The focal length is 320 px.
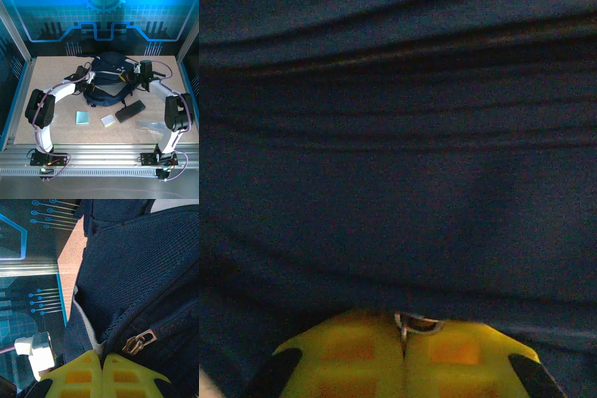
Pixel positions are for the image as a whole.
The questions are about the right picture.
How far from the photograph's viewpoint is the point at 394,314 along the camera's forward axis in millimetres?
77

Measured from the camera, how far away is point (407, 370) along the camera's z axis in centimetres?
5.8

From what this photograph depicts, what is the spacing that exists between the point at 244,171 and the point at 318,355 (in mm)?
62

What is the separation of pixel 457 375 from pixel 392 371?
0.012 m

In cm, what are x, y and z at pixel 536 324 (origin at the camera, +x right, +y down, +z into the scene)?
(3.0, 2.8, 7.0)

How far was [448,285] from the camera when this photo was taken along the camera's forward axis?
3.05 inches

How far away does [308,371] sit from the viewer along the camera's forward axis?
56mm

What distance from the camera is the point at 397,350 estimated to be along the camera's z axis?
6.3cm

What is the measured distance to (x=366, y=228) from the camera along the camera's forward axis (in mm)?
86

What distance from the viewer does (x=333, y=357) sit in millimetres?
64

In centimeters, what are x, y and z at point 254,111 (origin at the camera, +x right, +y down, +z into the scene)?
(-4.4, -2.7, 9.9)

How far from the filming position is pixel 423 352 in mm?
63

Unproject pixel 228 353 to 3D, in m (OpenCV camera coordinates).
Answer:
(-0.053, 0.049, 0.101)

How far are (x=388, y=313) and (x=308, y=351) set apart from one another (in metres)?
0.022

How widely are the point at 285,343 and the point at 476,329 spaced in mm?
41

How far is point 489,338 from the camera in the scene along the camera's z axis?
67 millimetres
